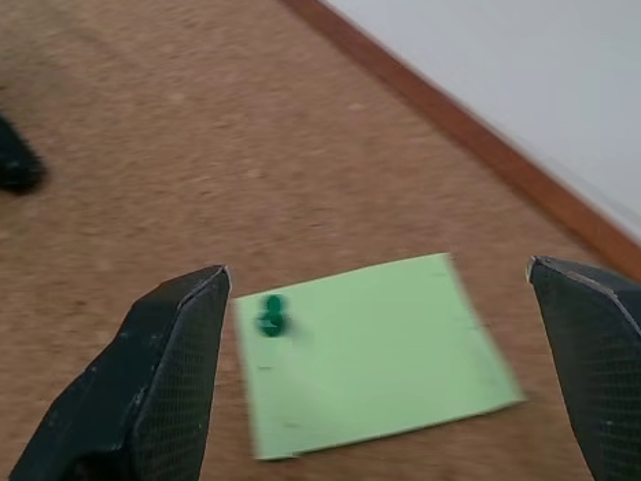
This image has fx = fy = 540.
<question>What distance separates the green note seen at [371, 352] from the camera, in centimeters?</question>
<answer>Approx. 15.6cm</answer>
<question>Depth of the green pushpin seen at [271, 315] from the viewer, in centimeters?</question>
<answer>Approx. 15.5cm</answer>
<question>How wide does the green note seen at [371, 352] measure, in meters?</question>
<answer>Approx. 0.052m</answer>
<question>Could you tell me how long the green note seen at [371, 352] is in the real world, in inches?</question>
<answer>Approx. 2.9in</answer>
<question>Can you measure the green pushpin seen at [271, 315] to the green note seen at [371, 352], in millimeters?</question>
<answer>Approx. 31mm</answer>
